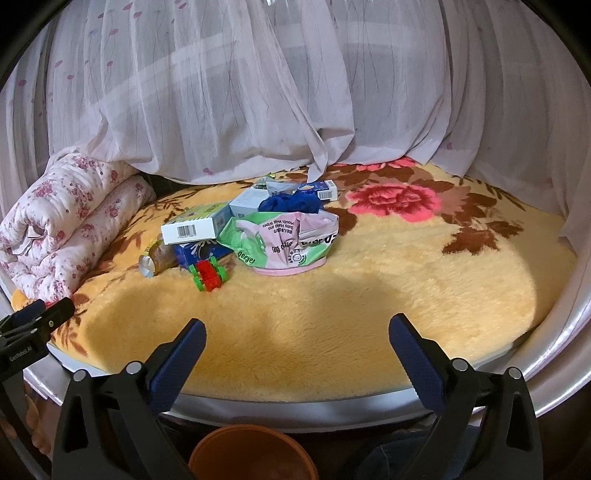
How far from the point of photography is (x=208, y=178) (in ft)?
2.193

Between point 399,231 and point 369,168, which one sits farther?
point 369,168

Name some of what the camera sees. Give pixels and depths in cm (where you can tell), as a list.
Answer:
- orange bin [251,454]
- toy car [209,275]: 26.5 cm
- bed [332,325]: 20.1 cm

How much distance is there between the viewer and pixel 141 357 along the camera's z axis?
0.638 ft

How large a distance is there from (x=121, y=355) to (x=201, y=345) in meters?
0.215

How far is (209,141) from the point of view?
1.948ft

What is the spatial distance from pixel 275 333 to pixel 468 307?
0.628 feet

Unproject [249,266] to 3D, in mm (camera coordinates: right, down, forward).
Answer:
(-65, 14, 303)

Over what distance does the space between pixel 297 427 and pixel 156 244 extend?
18.18 inches

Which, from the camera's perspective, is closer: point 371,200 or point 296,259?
point 296,259

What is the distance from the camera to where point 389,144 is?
0.576 m

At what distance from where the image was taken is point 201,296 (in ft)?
0.845

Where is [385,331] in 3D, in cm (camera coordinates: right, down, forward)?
(7.9, 6.8, 18.5)

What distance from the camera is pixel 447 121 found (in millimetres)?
476

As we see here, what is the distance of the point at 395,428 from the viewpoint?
38.5cm

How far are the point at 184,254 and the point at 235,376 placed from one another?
0.659ft

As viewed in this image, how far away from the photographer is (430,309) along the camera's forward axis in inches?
7.27
